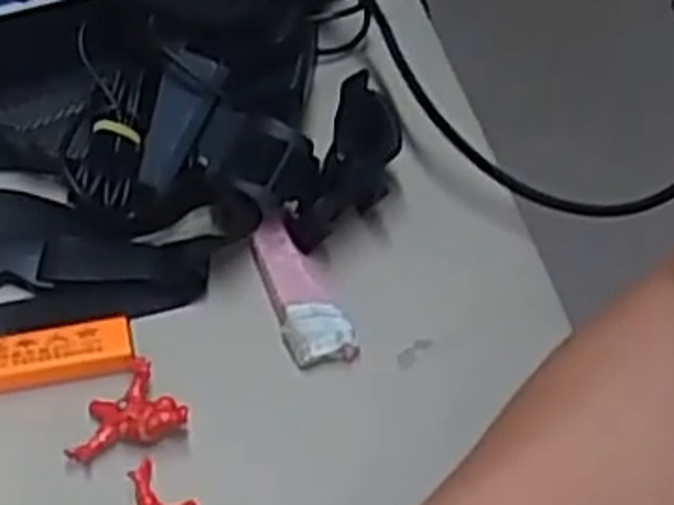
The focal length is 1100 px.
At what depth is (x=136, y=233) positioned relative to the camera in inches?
19.27

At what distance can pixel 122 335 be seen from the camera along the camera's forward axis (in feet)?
1.471

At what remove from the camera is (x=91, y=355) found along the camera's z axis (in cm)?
43.9

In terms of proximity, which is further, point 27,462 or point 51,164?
point 51,164

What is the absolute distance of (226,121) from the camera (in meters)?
0.494

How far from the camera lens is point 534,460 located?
34.2 cm

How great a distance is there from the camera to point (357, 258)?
1.601ft

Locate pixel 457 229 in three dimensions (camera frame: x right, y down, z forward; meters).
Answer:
(0.053, -0.010, 0.507)

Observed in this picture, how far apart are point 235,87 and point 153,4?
68 millimetres

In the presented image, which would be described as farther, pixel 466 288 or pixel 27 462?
pixel 466 288

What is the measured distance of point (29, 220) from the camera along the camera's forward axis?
49.3 centimetres

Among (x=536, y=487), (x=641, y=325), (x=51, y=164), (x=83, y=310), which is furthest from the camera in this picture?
(x=51, y=164)

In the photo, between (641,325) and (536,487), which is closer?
(536,487)

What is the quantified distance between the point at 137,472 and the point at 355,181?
16.7 cm

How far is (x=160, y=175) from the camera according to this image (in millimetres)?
485

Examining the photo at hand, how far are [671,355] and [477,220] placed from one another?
0.158 meters

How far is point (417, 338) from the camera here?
0.462 metres

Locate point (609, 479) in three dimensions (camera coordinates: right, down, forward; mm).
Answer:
(80, 67, 341)

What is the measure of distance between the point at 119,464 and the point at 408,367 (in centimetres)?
12.4

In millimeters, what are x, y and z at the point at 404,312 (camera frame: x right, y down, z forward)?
(28, 25, 469)

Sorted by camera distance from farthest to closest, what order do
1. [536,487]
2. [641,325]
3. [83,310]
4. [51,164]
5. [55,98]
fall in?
[55,98], [51,164], [83,310], [641,325], [536,487]

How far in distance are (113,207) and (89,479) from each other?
13.3 cm

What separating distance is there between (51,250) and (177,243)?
5.7 centimetres
